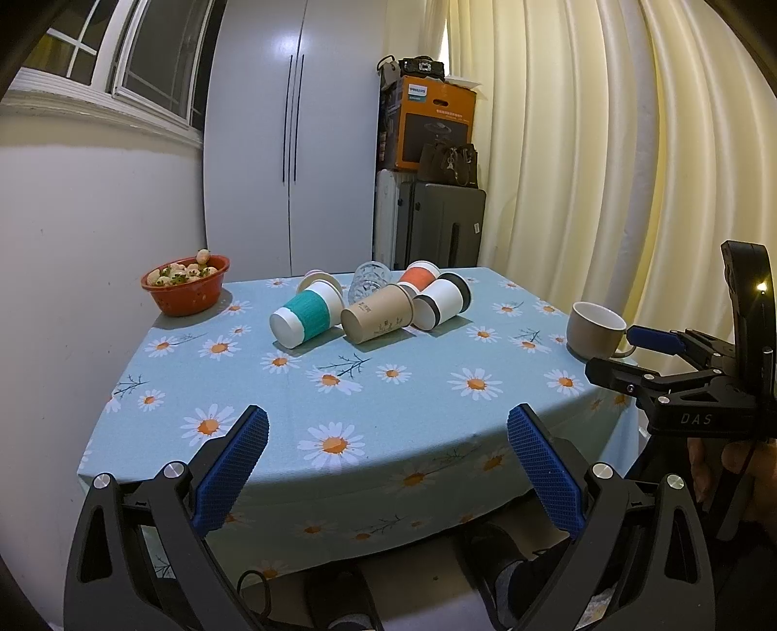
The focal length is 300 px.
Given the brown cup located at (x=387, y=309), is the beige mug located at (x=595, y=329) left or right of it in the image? right
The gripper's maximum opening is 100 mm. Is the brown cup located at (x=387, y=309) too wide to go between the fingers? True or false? false
